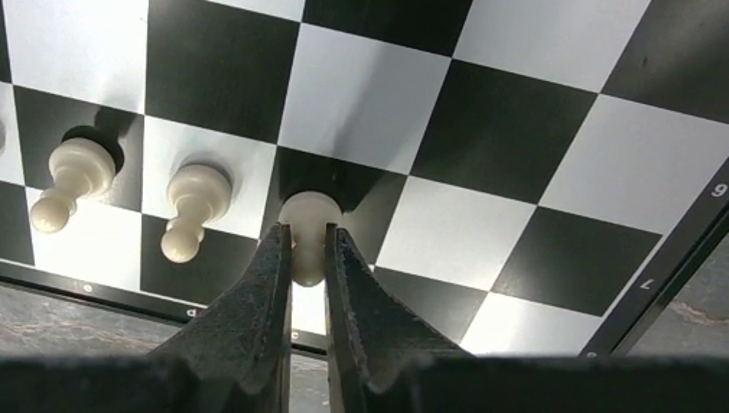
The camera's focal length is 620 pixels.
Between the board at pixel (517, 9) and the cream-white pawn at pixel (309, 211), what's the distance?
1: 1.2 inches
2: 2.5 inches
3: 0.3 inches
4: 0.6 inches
2
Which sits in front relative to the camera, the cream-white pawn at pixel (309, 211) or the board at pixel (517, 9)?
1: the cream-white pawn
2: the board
2
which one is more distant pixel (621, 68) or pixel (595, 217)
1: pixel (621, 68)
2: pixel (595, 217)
2
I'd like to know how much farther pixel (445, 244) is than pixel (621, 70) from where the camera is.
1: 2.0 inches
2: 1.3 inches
2
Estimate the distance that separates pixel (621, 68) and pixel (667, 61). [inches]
0.3 inches
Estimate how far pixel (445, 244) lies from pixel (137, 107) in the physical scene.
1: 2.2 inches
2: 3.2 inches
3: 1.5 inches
2
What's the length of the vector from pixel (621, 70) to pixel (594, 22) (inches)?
0.5 inches
